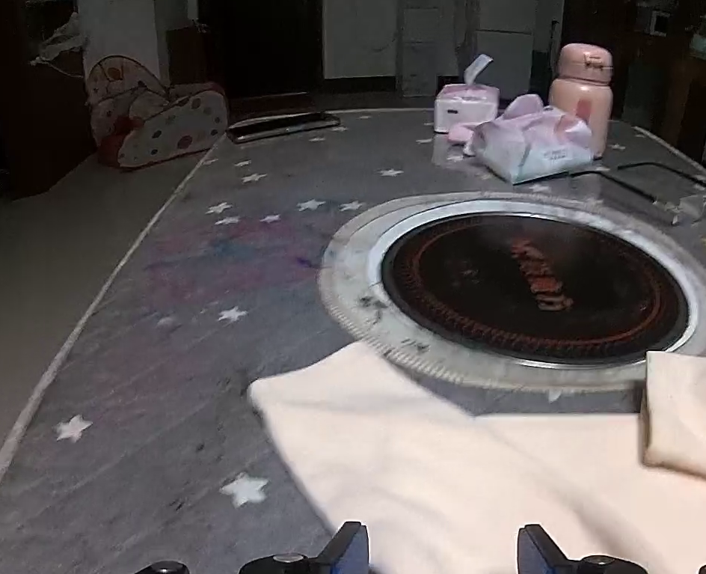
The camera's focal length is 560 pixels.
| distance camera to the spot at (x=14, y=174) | 313 centimetres |
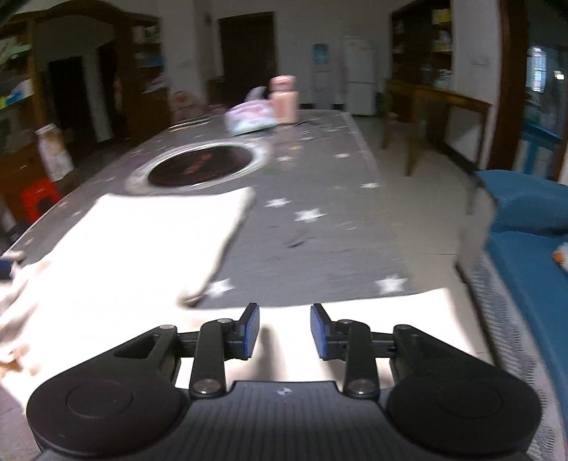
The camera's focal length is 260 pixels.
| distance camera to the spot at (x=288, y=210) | 33 centimetres |
